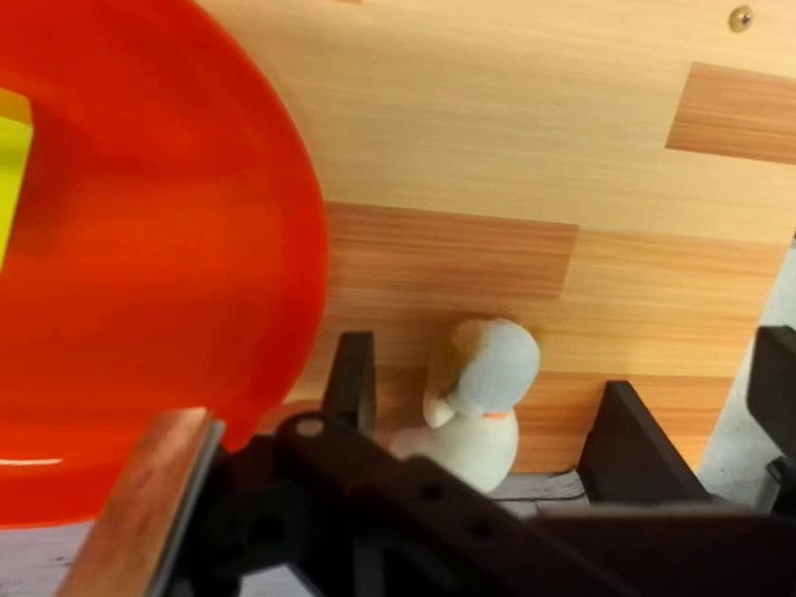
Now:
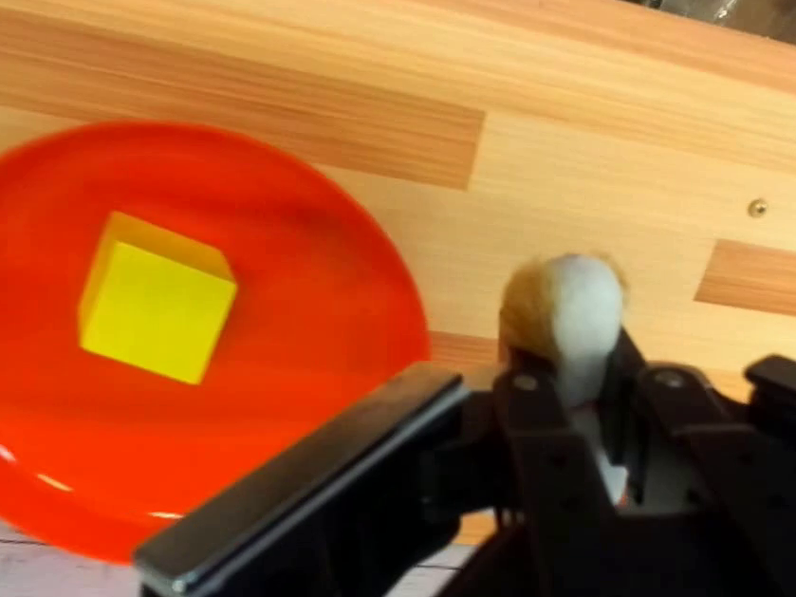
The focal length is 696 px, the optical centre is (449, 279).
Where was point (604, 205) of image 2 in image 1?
[544, 18]
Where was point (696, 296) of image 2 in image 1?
[669, 142]
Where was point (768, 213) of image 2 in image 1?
[754, 25]
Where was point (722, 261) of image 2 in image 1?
[700, 93]
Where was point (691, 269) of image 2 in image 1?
[661, 105]
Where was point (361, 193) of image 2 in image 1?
[213, 8]
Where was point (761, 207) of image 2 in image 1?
[745, 17]
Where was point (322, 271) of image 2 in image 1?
[173, 124]
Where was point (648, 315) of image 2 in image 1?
[611, 169]
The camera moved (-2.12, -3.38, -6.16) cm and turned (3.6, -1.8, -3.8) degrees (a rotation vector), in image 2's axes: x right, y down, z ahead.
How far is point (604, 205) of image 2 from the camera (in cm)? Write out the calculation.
In image 1: (544, 18)
Lens distortion: small
Without the rotation = (544, 18) rotated by (-3.6, 1.8, 3.8) degrees = (580, 73)
Disparity in y = 73 − 205 = -132 px
Pixels from centre = 73 − 279 = -206 px
Depth = (focal length × move down − pixels from centre × move ahead) / disparity = (696 × (-3.38) − (-206) × (-6.16)) / (-132) = (-2352.48 − 1268.96) / (-132) = -3621.44 / (-132) = 27.4 cm
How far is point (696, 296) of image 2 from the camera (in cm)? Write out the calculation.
In image 1: (669, 142)
Lens distortion: small
Without the rotation = (669, 142) rotated by (-3.6, 1.8, 3.8) degrees = (698, 201)
Disparity in y = 201 − 296 = -95 px
Pixels from centre = 201 − 279 = -78 px
Depth = (focal length × move down − pixels from centre × move ahead) / disparity = (696 × (-3.38) − (-78) × (-6.16)) / (-95) = (-2352.48 − 480.48) / (-95) = -2832.96 / (-95) = 29.8 cm
